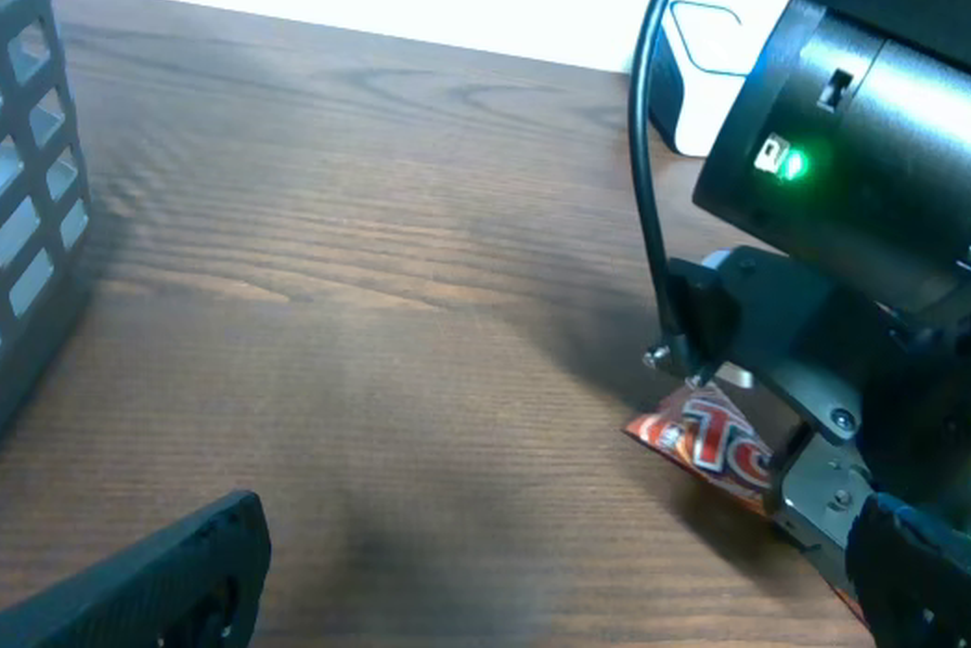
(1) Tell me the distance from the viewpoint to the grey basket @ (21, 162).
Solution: 19.3 cm
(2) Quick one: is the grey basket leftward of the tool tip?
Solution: Yes
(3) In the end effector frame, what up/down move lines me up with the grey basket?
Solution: Up: 3.2 cm
